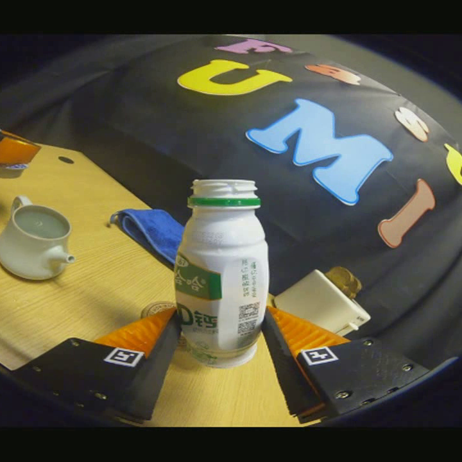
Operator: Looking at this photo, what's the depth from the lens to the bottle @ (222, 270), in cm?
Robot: 9.8
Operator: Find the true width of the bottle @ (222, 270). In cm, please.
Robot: 5.4
